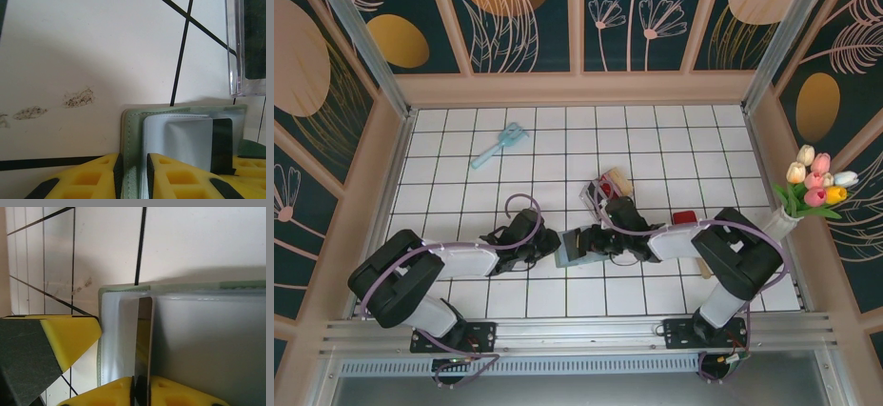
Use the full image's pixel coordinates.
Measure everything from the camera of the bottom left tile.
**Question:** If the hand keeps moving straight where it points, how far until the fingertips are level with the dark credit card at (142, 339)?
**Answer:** 21mm.

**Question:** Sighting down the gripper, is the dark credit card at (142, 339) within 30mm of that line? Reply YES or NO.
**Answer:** YES.

